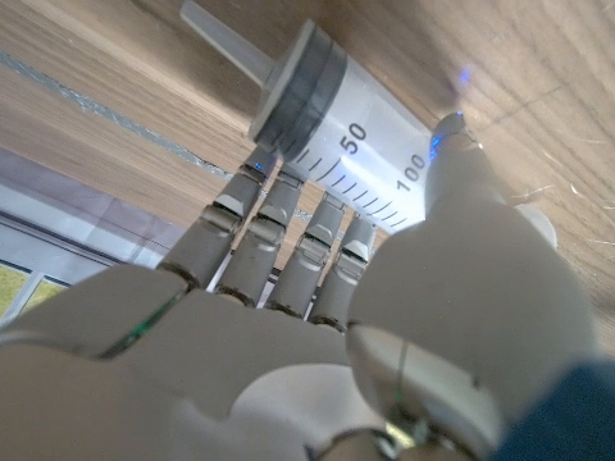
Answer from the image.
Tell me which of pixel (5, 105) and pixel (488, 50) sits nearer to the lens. Pixel (488, 50)
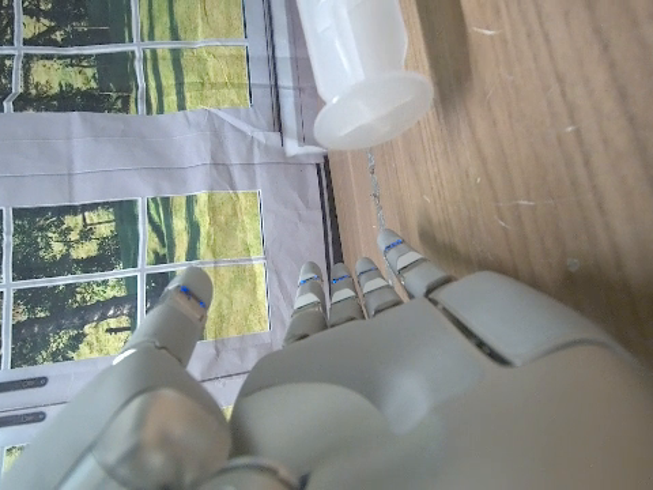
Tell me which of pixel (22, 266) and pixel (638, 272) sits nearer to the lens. Pixel (638, 272)
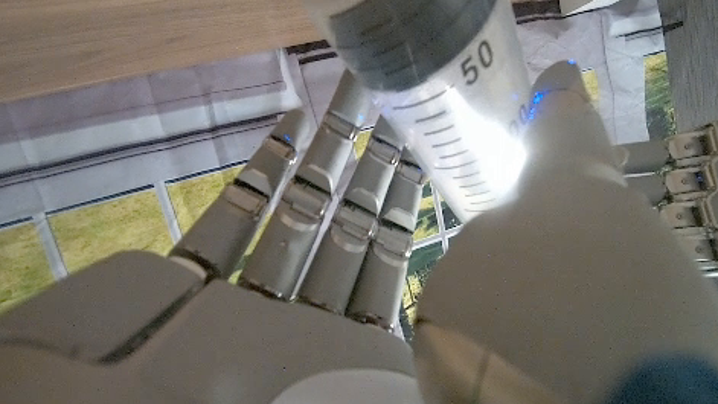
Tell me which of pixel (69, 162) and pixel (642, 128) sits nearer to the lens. Pixel (69, 162)
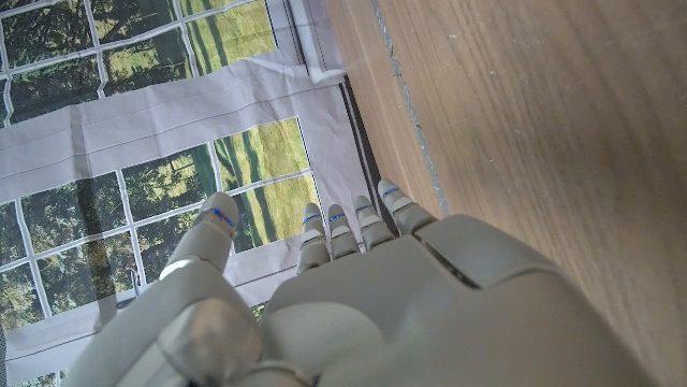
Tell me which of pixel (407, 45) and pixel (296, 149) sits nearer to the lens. Pixel (407, 45)
